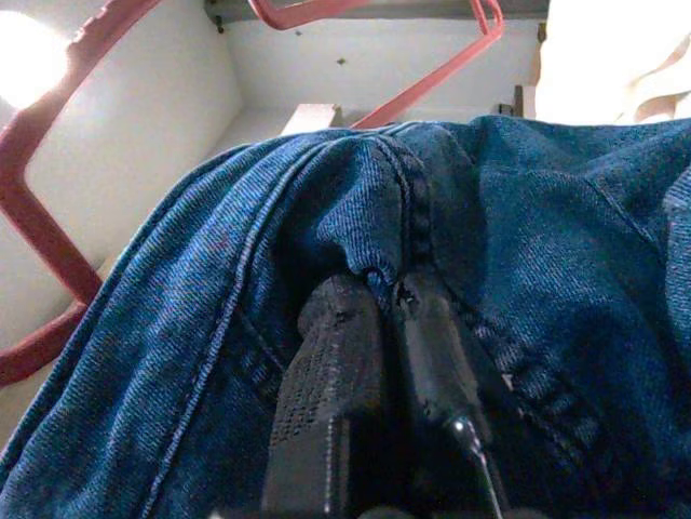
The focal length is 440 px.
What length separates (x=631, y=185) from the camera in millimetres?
105

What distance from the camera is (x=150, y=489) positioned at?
0.271 ft

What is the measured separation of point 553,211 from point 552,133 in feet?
0.156

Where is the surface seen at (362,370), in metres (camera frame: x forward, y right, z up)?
(0.064, 0.002, -0.016)

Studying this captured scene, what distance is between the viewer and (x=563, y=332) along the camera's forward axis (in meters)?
0.087

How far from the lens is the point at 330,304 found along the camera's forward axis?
0.266 ft

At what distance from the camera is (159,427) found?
0.276 feet

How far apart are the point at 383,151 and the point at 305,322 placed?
4.7cm

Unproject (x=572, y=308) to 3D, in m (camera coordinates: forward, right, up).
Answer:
(0.087, 0.045, -0.010)

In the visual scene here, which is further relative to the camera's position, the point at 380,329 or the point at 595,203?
the point at 595,203

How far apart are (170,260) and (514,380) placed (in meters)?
0.078

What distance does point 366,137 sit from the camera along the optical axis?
0.110 m

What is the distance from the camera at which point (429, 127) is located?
131 mm

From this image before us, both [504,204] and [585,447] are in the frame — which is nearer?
[585,447]

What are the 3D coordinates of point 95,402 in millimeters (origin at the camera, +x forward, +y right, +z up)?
(88, -51, -29)

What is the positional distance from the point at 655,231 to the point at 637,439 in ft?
0.151

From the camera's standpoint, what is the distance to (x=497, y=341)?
9.0 cm

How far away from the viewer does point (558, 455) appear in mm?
80

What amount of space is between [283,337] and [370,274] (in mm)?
23

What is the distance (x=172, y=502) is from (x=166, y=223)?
58mm
